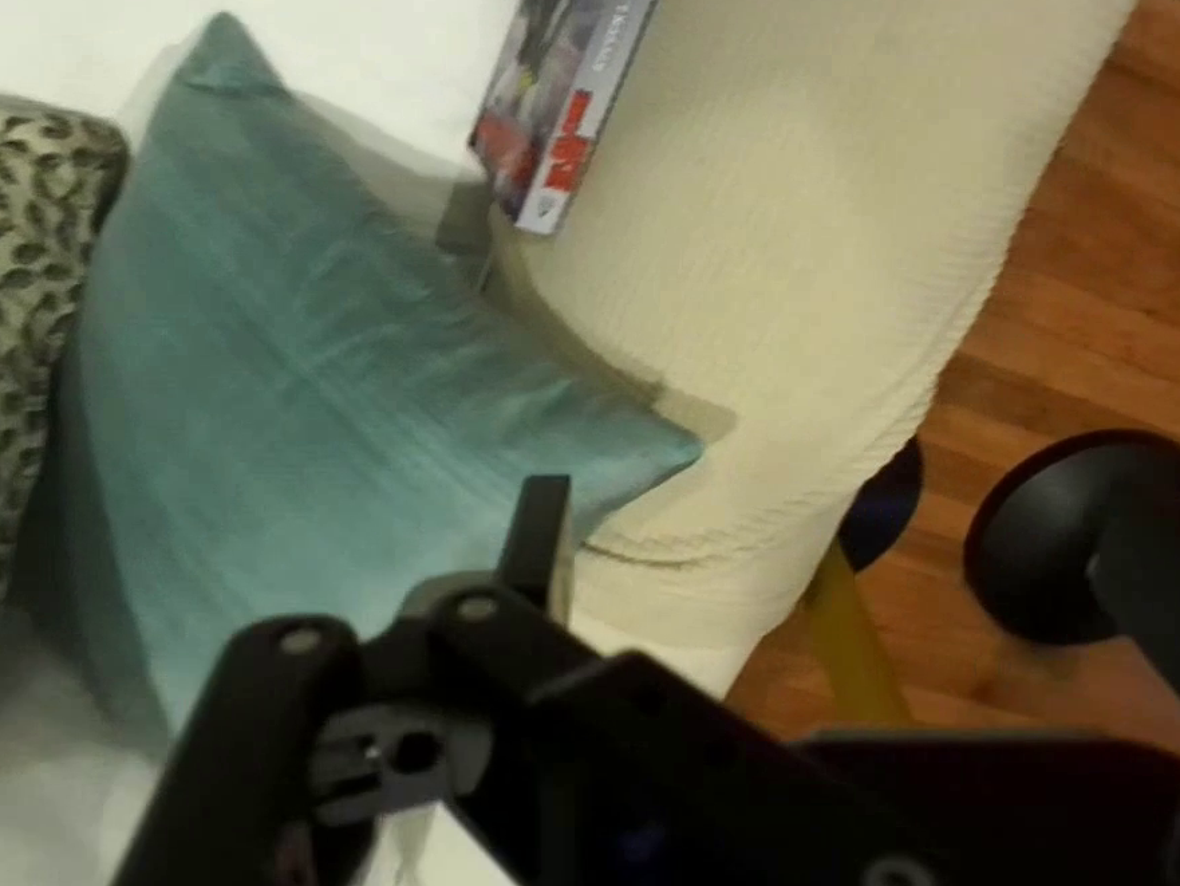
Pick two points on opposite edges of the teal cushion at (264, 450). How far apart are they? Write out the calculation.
True span ≈ 30.9 cm
Edge pixels: (73, 662), (445, 251)
Span in pixels = √((445 - 73)² + (662 - 251)²) = 554 px
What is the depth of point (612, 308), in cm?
51.4
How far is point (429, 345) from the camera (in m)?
0.48
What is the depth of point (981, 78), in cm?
44.5
